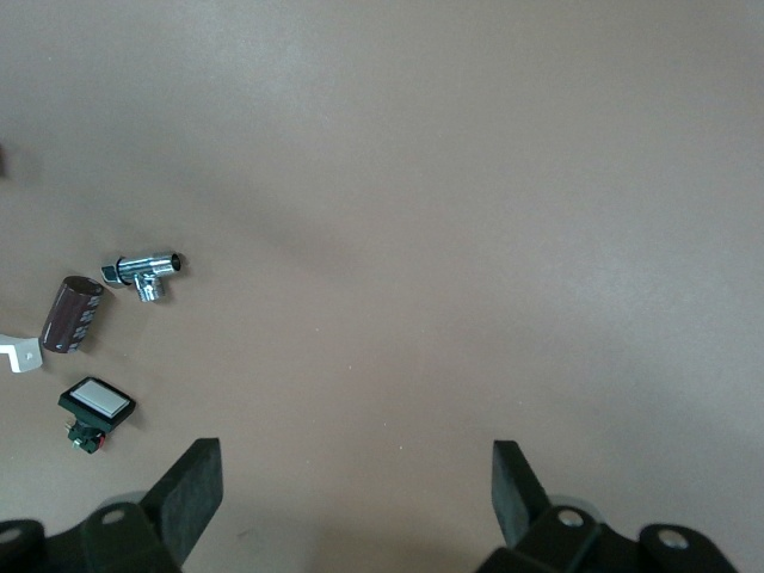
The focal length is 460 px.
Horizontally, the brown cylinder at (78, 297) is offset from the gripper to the left.
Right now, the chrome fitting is 11.3 inches from the gripper tips.
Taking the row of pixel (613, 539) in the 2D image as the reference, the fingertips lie above it.
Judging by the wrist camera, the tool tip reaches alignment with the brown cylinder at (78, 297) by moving up.
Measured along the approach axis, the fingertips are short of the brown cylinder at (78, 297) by 8.3 inches.
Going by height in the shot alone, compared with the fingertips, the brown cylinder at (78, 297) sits higher.
